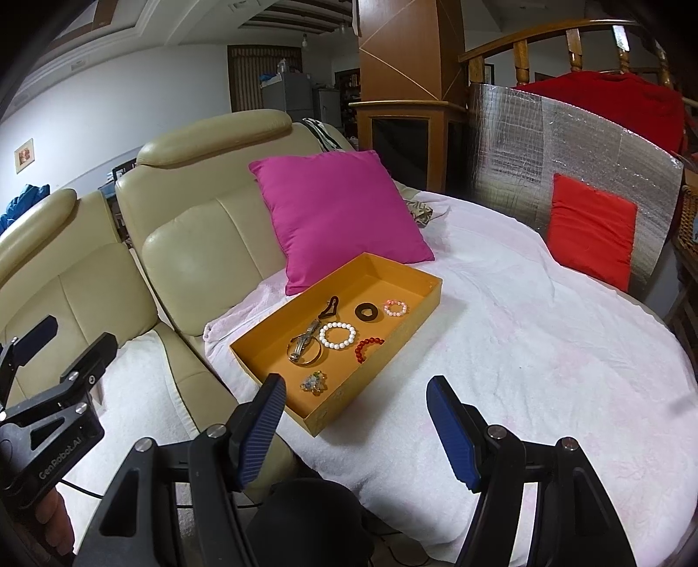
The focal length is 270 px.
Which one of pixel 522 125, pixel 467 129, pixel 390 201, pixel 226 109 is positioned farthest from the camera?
pixel 226 109

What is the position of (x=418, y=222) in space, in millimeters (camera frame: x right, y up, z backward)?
(198, 248, -762)

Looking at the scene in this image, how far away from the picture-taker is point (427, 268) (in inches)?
25.78

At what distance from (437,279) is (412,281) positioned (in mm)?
65

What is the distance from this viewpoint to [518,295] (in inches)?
21.54

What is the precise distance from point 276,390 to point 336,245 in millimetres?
502

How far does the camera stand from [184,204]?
56.3 cm

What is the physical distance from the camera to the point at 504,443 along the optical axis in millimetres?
66

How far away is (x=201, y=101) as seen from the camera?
9.095 feet

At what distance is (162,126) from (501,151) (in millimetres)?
4305

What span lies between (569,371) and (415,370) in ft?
0.993

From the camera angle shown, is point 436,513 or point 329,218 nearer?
point 436,513

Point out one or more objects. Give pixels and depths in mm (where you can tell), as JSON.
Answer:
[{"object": "red bead bracelet", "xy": [366, 347]}, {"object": "metal watch", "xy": [305, 344], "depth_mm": 466}, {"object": "round table", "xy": [545, 349], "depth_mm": 414}, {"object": "white bead bracelet", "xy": [337, 335]}, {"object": "silver foil panel", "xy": [514, 143], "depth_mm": 819}, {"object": "magenta cushion", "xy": [340, 214], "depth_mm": 583}]

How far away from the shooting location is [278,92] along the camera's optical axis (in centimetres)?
326.2

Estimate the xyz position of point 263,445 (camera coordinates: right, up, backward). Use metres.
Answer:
(-0.031, -0.050, -0.082)

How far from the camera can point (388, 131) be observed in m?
0.967

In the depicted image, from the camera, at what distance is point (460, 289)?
0.569 meters

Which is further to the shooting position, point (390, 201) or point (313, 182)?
point (390, 201)
